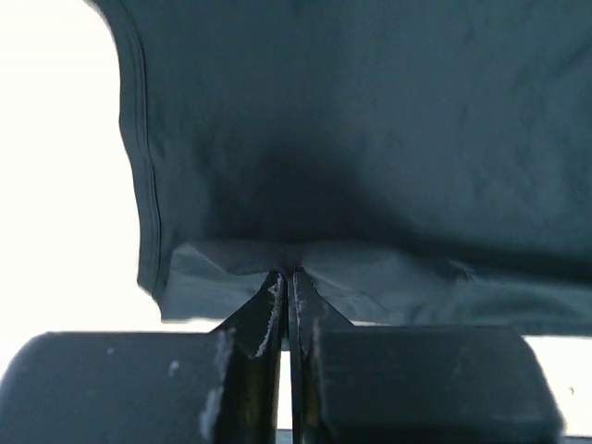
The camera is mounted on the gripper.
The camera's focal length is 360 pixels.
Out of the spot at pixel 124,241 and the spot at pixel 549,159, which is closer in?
the spot at pixel 549,159
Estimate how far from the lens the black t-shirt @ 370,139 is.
21.5 cm
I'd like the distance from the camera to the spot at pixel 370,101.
20.2 cm
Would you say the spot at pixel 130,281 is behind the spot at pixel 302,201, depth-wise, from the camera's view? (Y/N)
Y
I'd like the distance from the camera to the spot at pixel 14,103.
20.7 cm
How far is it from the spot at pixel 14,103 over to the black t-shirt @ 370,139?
20.8 cm
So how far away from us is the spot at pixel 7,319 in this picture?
31.9 cm
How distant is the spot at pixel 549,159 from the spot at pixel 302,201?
15.5 cm
